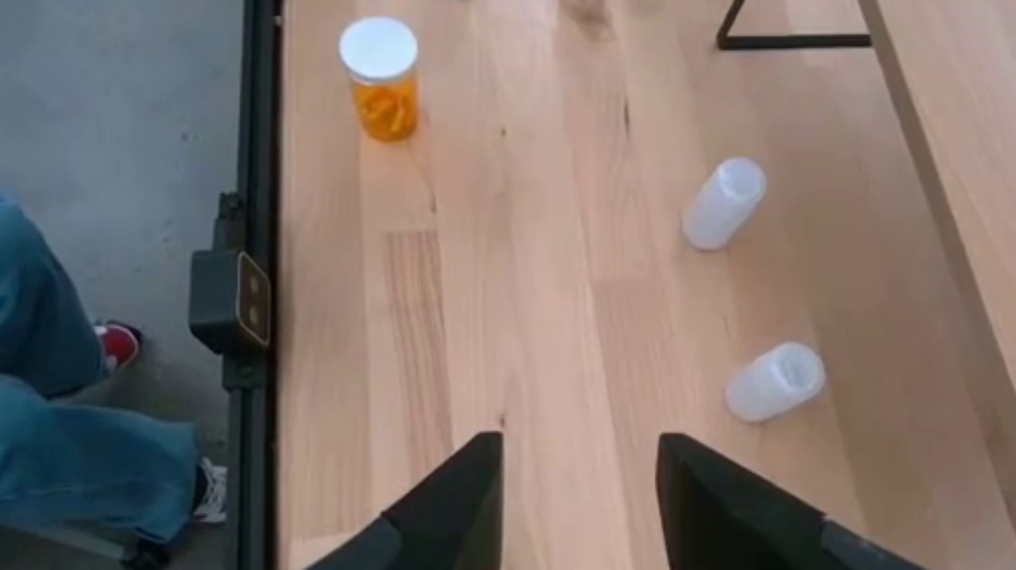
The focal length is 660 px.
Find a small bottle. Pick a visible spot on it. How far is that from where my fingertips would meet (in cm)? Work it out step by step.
Where the fingertips would meet: at (592, 458), depth ≈ 10.9 cm
Small bottle: at (734, 188), depth ≈ 37.7 cm
Ahead = object depth − fingertip depth = 37.7 − 10.9 = 26.8 cm
Right of the fingertips ≈ 10.8 cm
Down from the fingertips ≈ -10.9 cm
Straight-line distance = √(ahead² + right² + down²) = √(26.8² + 10.8² + (-10.9)²) = 30.9 cm
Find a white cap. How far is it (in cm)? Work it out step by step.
Location: (375, 45)
Edge pixels: (339, 50), (418, 50)
Span in the image = 418 − 339 = 79 px
True span ≈ 4.5 cm
Distance = focal length × true span ÷ span in the image = 660 × 4.5 ÷ 79 = 37.6 cm
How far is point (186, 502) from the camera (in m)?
0.967
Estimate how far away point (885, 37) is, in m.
0.314
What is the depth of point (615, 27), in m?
0.484
